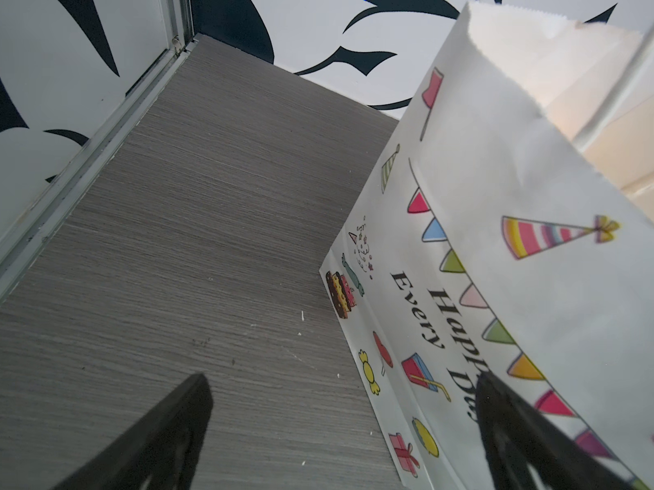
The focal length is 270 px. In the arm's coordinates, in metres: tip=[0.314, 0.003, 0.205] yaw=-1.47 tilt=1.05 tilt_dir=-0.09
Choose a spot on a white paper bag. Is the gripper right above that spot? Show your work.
White paper bag: pixel (496, 264)
Going straight down, the gripper lands at: (268, 410)
Gap right in the image: about 0.065 m
Gap up in the image: about 0.045 m
Image right, in the arm's axes = (cos(yaw), sin(yaw)) = (cos(-1.47), sin(-1.47)) = (0.101, -0.995)
Image up, in the arm's axes = (-sin(yaw), cos(yaw)) = (0.995, 0.101)
Move = gap right * image right + gap up * image up = 0.065 * (0.101, -0.995) + 0.045 * (0.995, 0.101) = (0.051, -0.060) m
Target = tip + move = (0.314, 0.003) + (0.051, -0.060) = (0.365, -0.057) m
Length of the move = sqrt(0.051^2 + (-0.060)^2) = 0.079 m
Lined up (within 0.02 m)? 0.079 >= 0.02, so no
